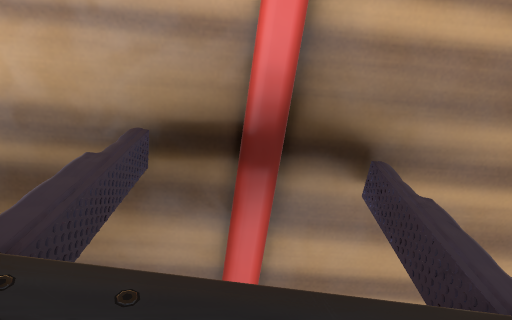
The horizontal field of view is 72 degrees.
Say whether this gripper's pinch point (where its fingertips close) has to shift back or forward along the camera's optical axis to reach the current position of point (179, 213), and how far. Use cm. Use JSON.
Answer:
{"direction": "forward", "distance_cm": 2.5}

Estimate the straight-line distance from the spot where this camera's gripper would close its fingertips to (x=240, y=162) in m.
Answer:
0.011

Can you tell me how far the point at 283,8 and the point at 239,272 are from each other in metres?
0.160

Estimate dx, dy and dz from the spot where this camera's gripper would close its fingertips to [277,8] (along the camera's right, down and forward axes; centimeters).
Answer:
(0.9, -7.9, -2.8)

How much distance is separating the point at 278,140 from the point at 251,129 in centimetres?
1.7

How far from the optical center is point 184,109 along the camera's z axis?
212 mm

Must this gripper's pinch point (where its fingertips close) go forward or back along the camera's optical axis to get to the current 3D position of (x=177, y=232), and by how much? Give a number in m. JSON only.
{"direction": "forward", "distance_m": 0.030}

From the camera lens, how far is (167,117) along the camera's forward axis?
213mm

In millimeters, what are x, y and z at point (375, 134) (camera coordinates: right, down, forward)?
(75, -16, 222)

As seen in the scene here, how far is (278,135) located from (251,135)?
0.051ft

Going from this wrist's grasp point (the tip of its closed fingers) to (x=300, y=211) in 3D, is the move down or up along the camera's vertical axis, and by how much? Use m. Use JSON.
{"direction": "down", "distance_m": 0.032}

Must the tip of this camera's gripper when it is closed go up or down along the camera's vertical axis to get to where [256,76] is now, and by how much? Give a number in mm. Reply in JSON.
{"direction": "up", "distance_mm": 48}

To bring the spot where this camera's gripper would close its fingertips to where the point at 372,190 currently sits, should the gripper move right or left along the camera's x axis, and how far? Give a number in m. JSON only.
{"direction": "right", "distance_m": 0.063}

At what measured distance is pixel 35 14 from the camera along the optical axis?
192mm

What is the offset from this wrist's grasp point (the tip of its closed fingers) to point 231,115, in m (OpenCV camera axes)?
(-0.017, -0.029, 0.006)

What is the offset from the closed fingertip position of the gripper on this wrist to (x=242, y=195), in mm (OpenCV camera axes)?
(-10, 19, 5)

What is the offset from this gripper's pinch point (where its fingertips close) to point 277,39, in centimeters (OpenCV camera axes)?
(0.9, -6.5, -2.4)

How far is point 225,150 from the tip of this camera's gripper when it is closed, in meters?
0.026

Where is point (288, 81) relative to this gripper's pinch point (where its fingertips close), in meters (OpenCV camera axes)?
(0.016, -0.045, -0.016)

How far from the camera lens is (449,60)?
0.689 ft
